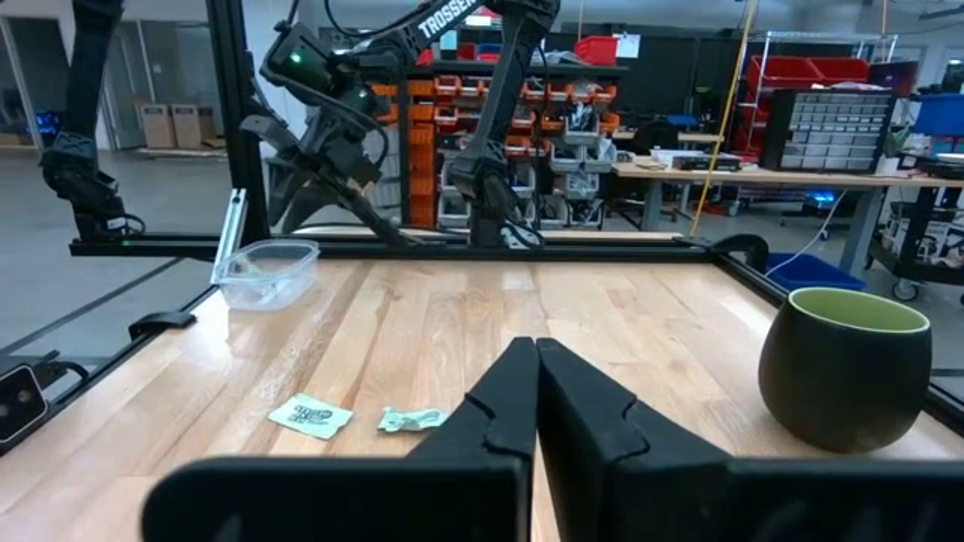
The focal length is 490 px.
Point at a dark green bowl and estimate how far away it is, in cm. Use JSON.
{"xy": [859, 369], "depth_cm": 32.8}
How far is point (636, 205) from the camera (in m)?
2.788
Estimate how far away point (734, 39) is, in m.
3.545
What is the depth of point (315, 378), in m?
0.438
